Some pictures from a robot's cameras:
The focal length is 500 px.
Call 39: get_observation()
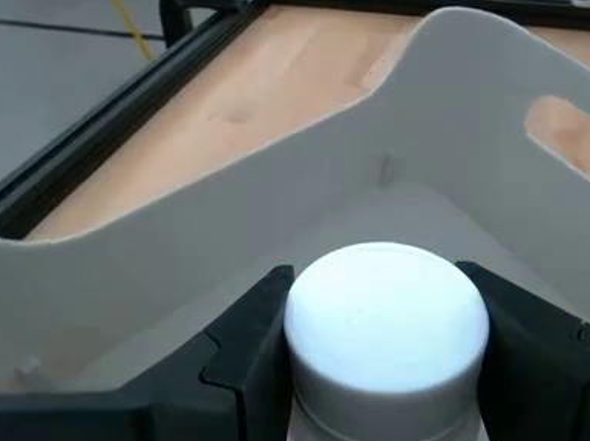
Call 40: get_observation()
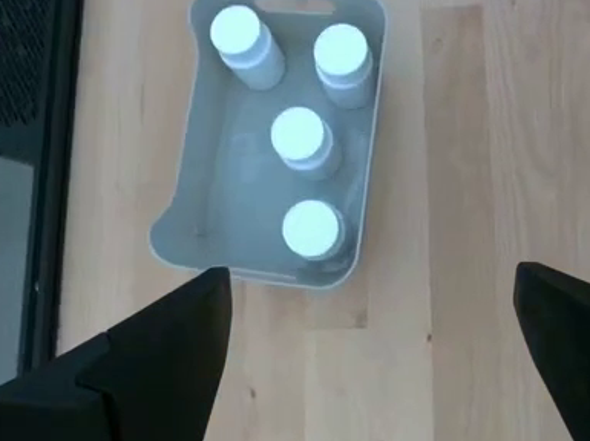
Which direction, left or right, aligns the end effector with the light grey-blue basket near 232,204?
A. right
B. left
B.
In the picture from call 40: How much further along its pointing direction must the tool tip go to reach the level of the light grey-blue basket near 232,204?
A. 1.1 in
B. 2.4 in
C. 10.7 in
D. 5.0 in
C.
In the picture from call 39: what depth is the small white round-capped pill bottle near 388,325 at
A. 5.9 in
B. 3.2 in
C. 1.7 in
B.
